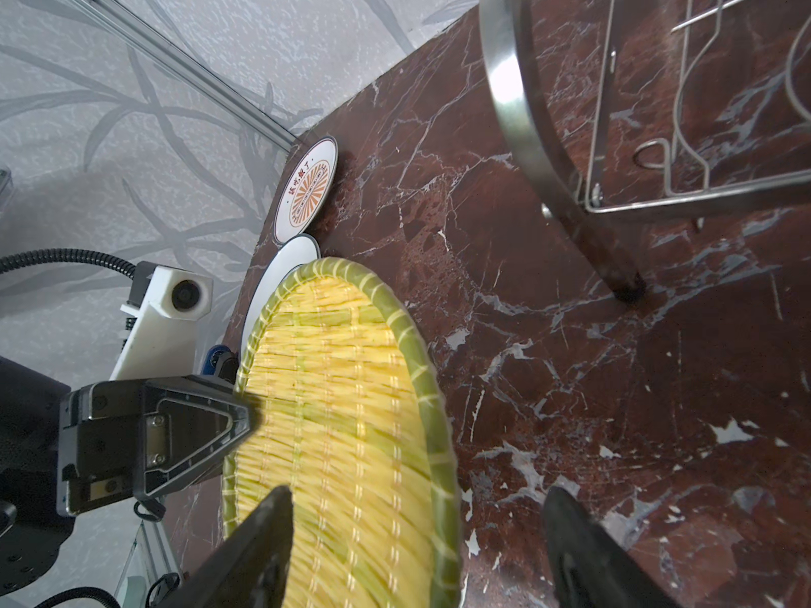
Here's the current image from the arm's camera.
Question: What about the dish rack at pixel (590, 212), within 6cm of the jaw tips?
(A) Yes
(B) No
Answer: (B) No

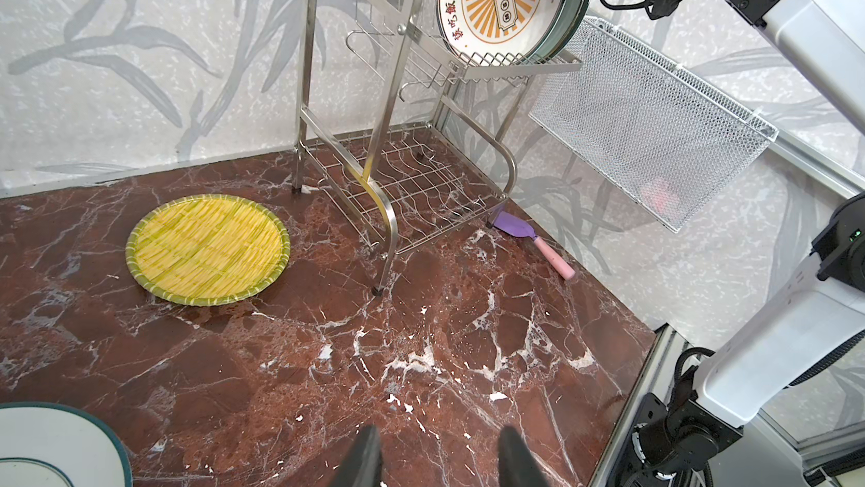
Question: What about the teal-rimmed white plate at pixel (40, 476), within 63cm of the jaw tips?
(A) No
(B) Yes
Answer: (B) Yes

